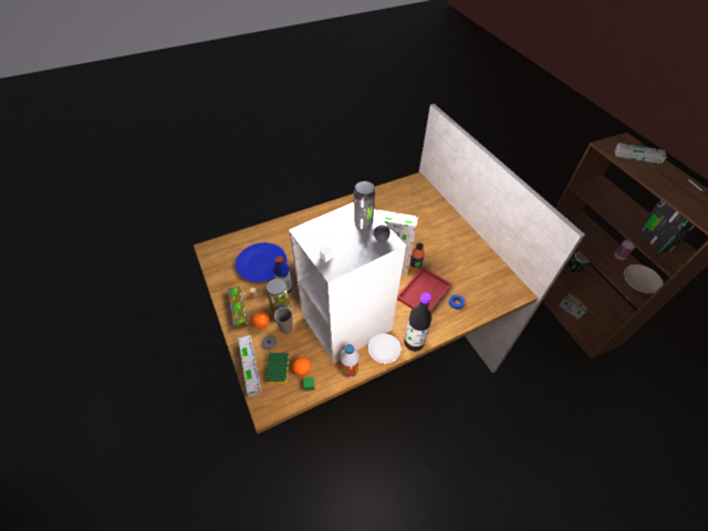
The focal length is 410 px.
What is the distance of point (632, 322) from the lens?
2011 mm

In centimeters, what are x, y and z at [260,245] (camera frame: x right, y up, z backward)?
(-41.4, 9.1, -182.0)

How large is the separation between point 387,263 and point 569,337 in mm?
1665

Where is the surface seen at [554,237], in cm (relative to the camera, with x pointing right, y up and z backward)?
(72.5, 10.2, -148.5)

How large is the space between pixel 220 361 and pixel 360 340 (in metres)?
1.101

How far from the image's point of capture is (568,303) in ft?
7.948

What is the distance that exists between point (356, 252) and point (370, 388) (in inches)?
46.98

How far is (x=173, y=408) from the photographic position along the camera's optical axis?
2.074m

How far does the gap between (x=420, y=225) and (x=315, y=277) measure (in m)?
0.718

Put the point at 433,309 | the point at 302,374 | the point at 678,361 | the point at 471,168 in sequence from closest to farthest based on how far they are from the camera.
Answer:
the point at 302,374
the point at 433,309
the point at 471,168
the point at 678,361

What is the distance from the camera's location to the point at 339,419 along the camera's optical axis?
205.0cm

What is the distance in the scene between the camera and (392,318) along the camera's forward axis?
1.498 meters

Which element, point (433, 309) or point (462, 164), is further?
point (462, 164)

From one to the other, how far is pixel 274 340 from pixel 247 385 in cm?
20.0

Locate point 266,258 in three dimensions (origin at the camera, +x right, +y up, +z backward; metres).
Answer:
(-0.382, 0.031, -1.787)

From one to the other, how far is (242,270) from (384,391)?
0.983m

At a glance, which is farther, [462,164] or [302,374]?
[462,164]

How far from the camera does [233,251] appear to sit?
1.814 metres

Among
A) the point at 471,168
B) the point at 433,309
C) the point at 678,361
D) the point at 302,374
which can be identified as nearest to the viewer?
the point at 302,374

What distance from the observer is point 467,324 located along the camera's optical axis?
1594 millimetres

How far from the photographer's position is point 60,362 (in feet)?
7.298

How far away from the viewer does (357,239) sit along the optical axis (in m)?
1.208
